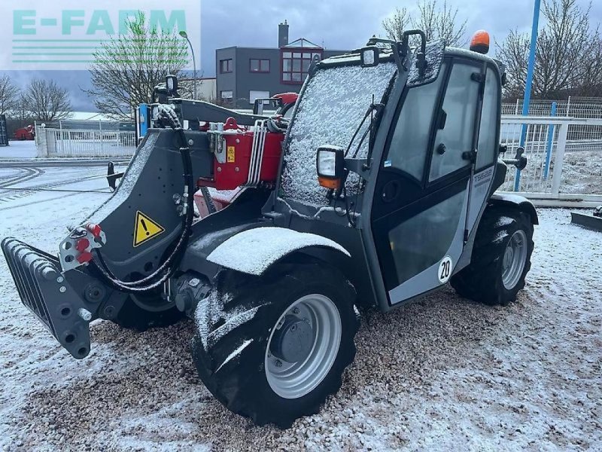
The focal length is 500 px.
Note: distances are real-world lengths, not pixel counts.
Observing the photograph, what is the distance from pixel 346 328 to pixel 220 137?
1568mm

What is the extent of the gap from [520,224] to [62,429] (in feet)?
13.9

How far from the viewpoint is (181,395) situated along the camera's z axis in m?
3.25

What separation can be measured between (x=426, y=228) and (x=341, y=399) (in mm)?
1403

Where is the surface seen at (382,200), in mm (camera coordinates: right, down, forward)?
(552, -175, 3365)

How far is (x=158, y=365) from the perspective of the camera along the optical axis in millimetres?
3594

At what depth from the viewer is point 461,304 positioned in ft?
16.0

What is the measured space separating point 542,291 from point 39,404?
4.80m

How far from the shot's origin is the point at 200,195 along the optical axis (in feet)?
14.0

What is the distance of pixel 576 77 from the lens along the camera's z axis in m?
23.2

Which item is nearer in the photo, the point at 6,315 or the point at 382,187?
the point at 382,187

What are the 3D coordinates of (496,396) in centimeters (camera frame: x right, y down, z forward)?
(131, 115, 335)

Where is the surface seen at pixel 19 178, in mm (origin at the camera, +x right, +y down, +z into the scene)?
(-8111, -1354, 14328)

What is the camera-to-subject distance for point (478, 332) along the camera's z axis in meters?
4.30

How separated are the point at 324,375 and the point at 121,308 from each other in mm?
1579

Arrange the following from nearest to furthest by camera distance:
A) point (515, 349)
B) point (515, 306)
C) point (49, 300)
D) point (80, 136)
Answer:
point (49, 300)
point (515, 349)
point (515, 306)
point (80, 136)

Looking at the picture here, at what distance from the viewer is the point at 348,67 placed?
377 centimetres

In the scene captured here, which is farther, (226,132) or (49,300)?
(226,132)

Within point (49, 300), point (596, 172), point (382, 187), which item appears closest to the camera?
point (49, 300)

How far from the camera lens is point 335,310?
10.2ft

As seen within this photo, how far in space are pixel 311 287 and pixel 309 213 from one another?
0.80 m

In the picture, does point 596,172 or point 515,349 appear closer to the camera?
point 515,349

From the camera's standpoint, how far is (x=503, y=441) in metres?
2.90
